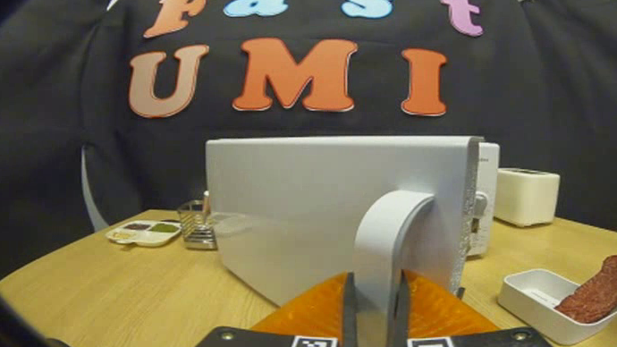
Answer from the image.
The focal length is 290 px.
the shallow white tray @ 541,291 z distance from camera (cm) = 24.4
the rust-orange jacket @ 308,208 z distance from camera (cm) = Not in view
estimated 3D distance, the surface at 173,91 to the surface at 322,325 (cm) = 100.3
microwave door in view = Yes
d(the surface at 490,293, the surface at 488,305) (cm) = 3.1
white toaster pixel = 528,196
